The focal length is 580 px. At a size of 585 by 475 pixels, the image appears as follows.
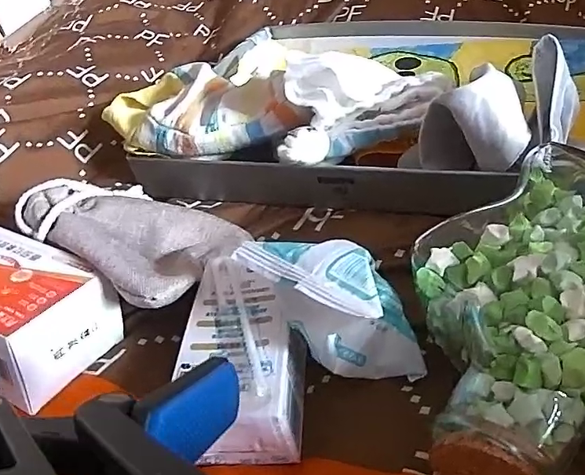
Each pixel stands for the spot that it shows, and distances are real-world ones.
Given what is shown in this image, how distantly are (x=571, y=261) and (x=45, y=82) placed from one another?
465mm

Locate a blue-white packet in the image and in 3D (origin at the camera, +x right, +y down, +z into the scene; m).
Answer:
(345, 305), at (0.020, 0.026, 0.220)

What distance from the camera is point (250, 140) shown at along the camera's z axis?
37.7 cm

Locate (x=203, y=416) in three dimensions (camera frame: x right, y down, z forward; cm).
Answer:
(-1.9, 3.6, 11.4)

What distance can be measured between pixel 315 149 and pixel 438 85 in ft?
0.281

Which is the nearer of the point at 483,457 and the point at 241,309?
the point at 483,457

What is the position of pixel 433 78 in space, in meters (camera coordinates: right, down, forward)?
(0.084, -0.098, 0.343)

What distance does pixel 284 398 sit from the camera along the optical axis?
233mm

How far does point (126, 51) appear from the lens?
0.568 m

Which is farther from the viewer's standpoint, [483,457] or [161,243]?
[161,243]

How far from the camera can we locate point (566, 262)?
221 millimetres

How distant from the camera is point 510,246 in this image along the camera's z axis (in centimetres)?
24.3

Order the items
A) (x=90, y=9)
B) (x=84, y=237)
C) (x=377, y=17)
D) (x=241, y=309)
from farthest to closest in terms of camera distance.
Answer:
(x=90, y=9) → (x=377, y=17) → (x=84, y=237) → (x=241, y=309)

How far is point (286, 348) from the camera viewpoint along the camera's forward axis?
25.4cm

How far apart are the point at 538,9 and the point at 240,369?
459 millimetres

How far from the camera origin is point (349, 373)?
25.3cm

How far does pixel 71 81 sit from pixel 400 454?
17.46 inches

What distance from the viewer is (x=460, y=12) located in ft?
1.827
